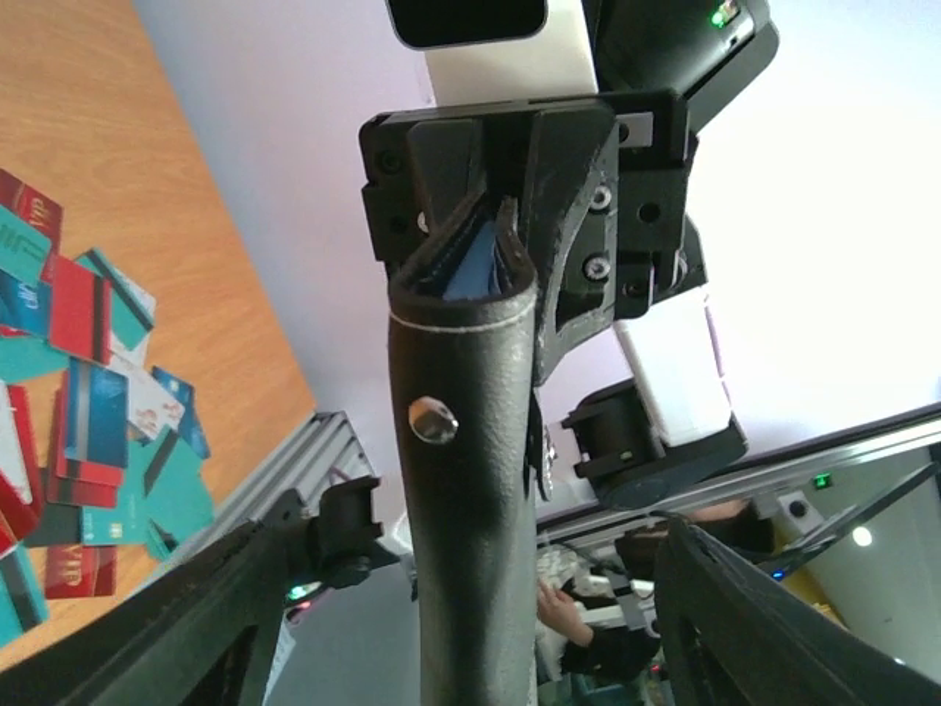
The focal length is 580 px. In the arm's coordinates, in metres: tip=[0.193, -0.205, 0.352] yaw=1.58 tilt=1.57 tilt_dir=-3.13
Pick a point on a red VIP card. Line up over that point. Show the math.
Red VIP card: at (80, 572)
Going straight down, the gripper lands: left of the picture
Gap right in the picture: about 0.114 m
Gap up in the picture: about 0.214 m
Picture right, in the arm's axes = (cos(yaw), sin(yaw)) = (cos(1.58), sin(1.58)) = (-0.009, 1.000)
Picture up, in the arm's axes = (-sin(yaw), cos(yaw)) = (-1.000, -0.009)
Move = gap right * picture right + gap up * picture up = 0.114 * (-0.009, 1.000) + 0.214 * (-1.000, -0.009) = (-0.215, 0.112) m
New position = tip + move = (0.193, -0.205) + (-0.215, 0.112) = (-0.022, -0.093) m
Distance to move = sqrt((-0.215)^2 + 0.112^2) = 0.242 m
Lined up already (within 0.02 m)? 0.242 >= 0.02, so no
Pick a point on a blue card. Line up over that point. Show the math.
Blue card: at (24, 611)
Going straight down, the gripper lands: left of the picture
Gap right in the picture: about 0.102 m
Gap up in the picture: about 0.173 m
Picture right, in the arm's axes = (cos(yaw), sin(yaw)) = (cos(1.58), sin(1.58)) = (-0.009, 1.000)
Picture up, in the arm's axes = (-sin(yaw), cos(yaw)) = (-1.000, -0.009)
Move = gap right * picture right + gap up * picture up = 0.102 * (-0.009, 1.000) + 0.173 * (-1.000, -0.009) = (-0.174, 0.100) m
New position = tip + move = (0.193, -0.205) + (-0.174, 0.100) = (0.019, -0.105) m
Distance to move = sqrt((-0.174)^2 + 0.100^2) = 0.201 m
Lined up already (within 0.02 m)? 0.201 >= 0.02, so no
